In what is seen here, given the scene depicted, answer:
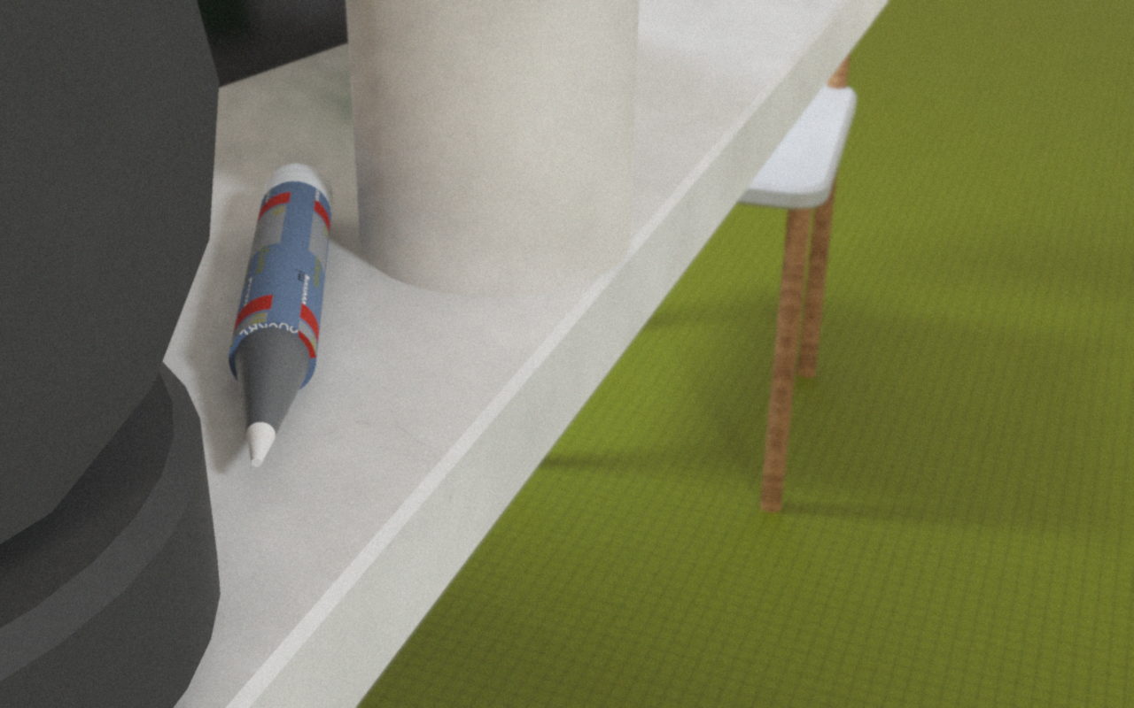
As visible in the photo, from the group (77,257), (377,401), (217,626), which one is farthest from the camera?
(377,401)

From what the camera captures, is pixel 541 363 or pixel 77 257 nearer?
pixel 77 257

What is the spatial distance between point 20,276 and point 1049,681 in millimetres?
1607

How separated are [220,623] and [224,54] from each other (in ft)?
0.945

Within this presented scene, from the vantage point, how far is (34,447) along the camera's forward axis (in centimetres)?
18.9

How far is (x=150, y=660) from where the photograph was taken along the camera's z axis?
205mm

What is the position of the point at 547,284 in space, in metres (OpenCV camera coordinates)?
(-0.005, -0.017, 0.348)

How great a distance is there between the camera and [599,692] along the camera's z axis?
1.593 m

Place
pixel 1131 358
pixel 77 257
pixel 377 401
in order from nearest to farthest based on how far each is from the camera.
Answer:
pixel 77 257, pixel 377 401, pixel 1131 358

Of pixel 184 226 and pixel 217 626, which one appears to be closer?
pixel 184 226

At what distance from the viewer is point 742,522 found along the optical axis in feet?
6.177

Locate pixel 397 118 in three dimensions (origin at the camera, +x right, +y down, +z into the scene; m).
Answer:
(-0.039, -0.054, 0.332)

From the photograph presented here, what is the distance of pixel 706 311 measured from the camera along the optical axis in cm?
242.0

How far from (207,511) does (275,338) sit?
0.070m

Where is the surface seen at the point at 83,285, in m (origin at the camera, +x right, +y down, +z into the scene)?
(-0.063, -0.009, 0.189)

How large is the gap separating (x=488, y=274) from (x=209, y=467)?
0.300 ft

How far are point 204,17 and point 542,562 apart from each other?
1.386 meters

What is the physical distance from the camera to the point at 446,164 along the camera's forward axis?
13.04 inches

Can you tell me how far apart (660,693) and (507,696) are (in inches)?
6.66

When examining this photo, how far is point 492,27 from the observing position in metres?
0.315

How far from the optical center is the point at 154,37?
0.621 ft

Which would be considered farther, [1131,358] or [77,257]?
[1131,358]

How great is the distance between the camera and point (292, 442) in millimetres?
287
